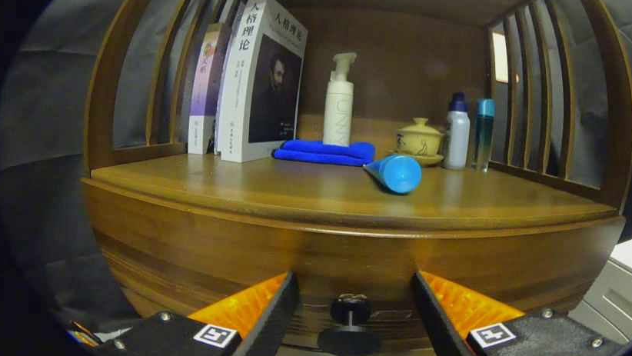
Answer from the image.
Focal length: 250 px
* **pixel x=217, y=172 ↔ the white pump bottle @ x=339, y=102 distance:** 220 millimetres
* **camera proximity the blue tube @ x=394, y=174 vs the dark round knob @ x=349, y=333:** the dark round knob
* **depth of the saucer @ x=430, y=160:** 337 millimetres
* **the white pump bottle @ x=339, y=102 distance from lens:** 358 millimetres
* **the wooden cabinet @ x=164, y=244 distance to camera:** 156 millimetres
